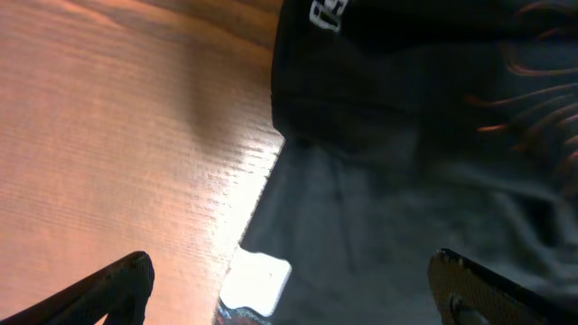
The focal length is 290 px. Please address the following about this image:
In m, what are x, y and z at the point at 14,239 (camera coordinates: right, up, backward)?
(-0.153, -0.042, -0.161)

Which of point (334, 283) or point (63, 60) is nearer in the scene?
point (63, 60)

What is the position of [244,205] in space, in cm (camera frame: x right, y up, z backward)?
(-2.4, -2.1, -14.7)

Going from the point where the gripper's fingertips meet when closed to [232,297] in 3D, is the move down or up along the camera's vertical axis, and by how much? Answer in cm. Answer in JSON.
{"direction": "down", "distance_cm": 4.4}

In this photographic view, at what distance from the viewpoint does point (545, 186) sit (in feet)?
0.45

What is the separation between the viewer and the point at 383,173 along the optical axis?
0.14 m

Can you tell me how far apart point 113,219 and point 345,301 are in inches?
5.29

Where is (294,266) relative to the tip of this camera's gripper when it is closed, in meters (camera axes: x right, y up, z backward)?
(0.003, -0.022, -0.063)

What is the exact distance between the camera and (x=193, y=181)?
144 millimetres

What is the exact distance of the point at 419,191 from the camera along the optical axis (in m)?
0.14

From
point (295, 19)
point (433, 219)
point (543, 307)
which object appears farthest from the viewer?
point (433, 219)

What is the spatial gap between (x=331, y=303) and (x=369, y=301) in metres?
0.02

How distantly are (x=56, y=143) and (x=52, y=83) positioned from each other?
29 millimetres

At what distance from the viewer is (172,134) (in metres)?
0.14

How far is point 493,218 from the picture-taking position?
143mm

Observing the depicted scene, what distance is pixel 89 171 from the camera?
5.70 inches

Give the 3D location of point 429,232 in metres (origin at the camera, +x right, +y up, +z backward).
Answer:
(0.069, -0.035, -0.147)

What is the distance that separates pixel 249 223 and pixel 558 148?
5.78 inches

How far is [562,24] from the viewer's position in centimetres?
11.3

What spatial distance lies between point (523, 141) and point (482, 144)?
0.057 ft

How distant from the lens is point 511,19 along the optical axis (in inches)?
4.45

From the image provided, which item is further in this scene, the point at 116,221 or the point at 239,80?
the point at 116,221

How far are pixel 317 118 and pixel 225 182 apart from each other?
5.4 cm

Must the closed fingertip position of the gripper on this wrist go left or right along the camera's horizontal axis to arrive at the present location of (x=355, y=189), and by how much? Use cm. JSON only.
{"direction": "right", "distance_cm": 3.1}

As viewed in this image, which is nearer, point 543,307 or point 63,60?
point 543,307

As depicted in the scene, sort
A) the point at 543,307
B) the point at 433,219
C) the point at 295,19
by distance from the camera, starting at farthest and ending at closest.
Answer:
the point at 433,219 → the point at 295,19 → the point at 543,307

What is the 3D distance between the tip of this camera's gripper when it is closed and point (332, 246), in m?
0.06
